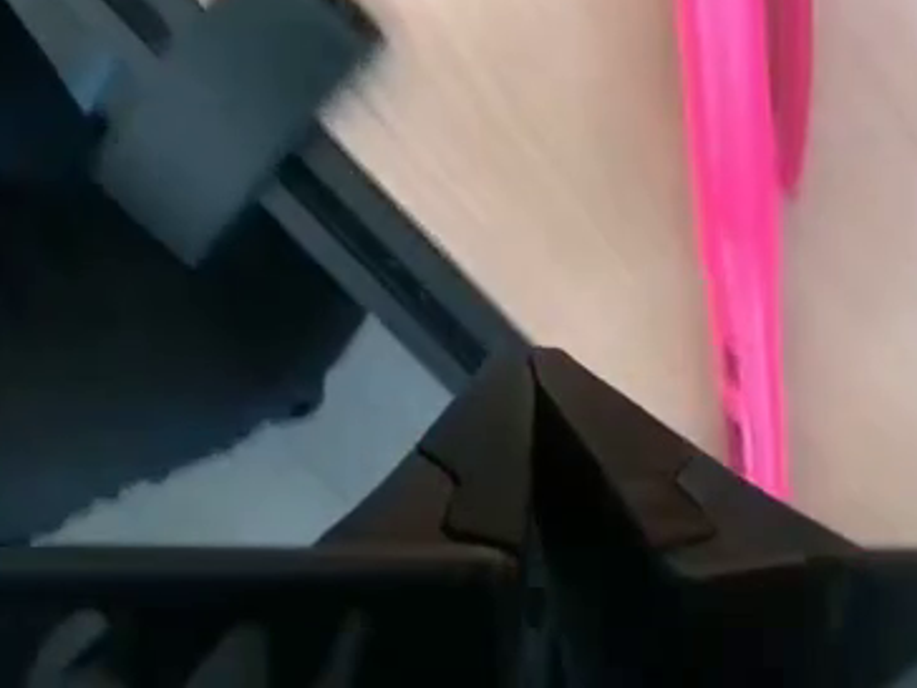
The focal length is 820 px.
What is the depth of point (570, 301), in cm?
13.3
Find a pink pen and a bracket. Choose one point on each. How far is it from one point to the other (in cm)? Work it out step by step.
Pink pen: pixel (739, 109), depth: about 11.0 cm
Bracket: pixel (215, 81), depth: about 12.2 cm
Difference in the image plane: about 7.4 cm
Depth difference = 12.2 - 11.0 = 1.2 cm
Total distance = sqrt(difference in the image plane^2 + depth difference^2) = sqrt(7.4^2 + 1.2^2) = 7.5 cm
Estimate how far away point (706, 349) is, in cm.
13.0
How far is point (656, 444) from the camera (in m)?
0.074
